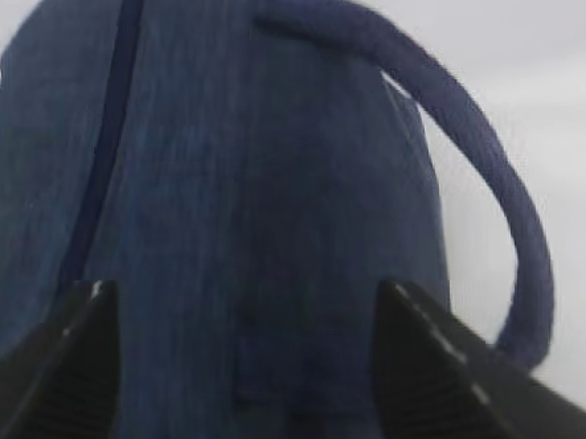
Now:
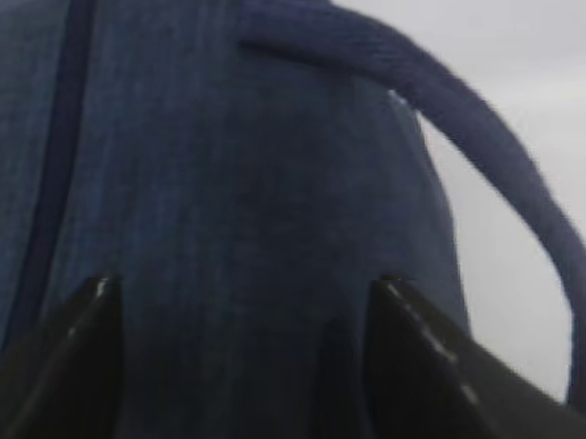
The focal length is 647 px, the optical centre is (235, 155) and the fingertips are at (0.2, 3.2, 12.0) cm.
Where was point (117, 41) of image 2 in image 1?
[160, 22]
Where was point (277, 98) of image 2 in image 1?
[283, 73]
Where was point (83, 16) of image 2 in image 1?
[135, 1]
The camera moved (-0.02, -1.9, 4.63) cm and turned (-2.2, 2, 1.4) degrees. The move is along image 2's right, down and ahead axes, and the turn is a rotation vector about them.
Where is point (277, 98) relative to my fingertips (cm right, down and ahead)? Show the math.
Match in image 1: (283, 73)
Lens distortion: small
With the camera's turn undone = (283, 73) rotated by (2.2, -2, -1.4) degrees = (258, 47)
Disparity in y = 47 - 98 = -51 px
Pixels from centre = 47 - 155 = -108 px
Depth = (focal length * move down - pixels from centre * move ahead) / disparity = (647 * (-1.9) - (-108) * 4.63) / (-51) = (-1229.3 - (-500.04)) / (-51) = -729.26 / (-51) = 14.3 cm
Right of the camera = (x - centre x) * depth / focal length = (277 - 235) * 14.3 / 647 = 0.9 cm
Down from the camera = (y - centre y) * depth / focal length = (98 - 155) * 14.3 / 647 = -1.3 cm
From the fingertips = (right, down, depth) - fingertips = (0.9, -1.3, 14.3) - (0.2, 3.2, 12.0) = (0.7, -4.5, 2.3) cm
Between the fingers? no
